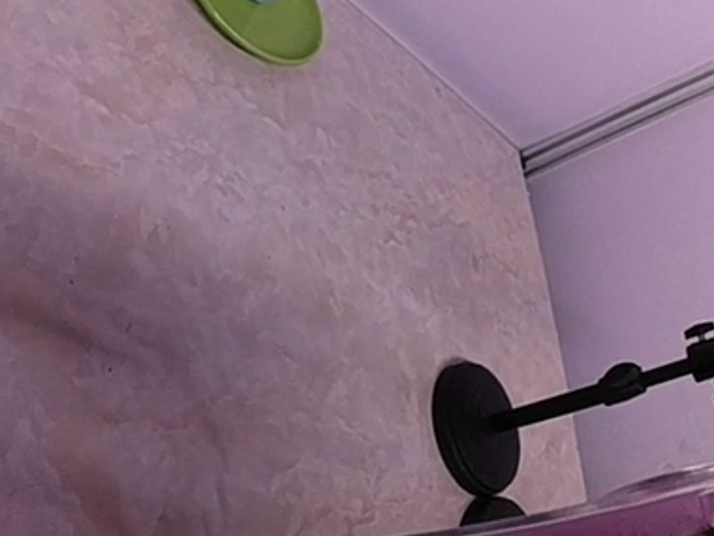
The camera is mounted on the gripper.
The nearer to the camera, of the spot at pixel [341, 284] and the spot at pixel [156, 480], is the spot at pixel [156, 480].
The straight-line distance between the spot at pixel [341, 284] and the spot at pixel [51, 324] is 22.5 cm.
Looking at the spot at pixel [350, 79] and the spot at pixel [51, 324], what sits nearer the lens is the spot at pixel [51, 324].
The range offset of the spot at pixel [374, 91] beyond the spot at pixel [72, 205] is 29.8 cm.
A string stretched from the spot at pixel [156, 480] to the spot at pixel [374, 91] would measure 42.7 cm.
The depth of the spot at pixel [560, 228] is 88.6 cm.
